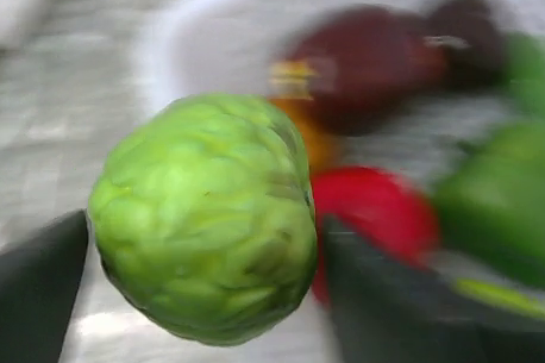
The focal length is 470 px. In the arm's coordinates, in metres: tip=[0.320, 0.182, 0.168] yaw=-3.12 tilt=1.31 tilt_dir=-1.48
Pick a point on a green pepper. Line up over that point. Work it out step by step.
Green pepper: at (514, 205)
Spot straight below the gripper: (202, 225)
Gap right in the picture: about 0.120 m
Gap up in the picture: about 0.027 m
Picture right, in the arm's axes = (cos(yaw), sin(yaw)) = (cos(-3.12), sin(-3.12)) = (-1.000, -0.022)
Picture up, in the arm's axes = (-sin(yaw), cos(yaw)) = (0.022, -1.000)
Move = gap right * picture right + gap up * picture up = 0.120 * (-1.000, -0.022) + 0.027 * (0.022, -1.000) = (-0.119, -0.030) m
Goal = tip + move = (0.320, 0.182) + (-0.119, -0.030) = (0.201, 0.152) m
Distance to move = sqrt((-0.119)^2 + (-0.030)^2) = 0.123 m
Lined up already (within 0.02 m)? 0.123 >= 0.02, so no
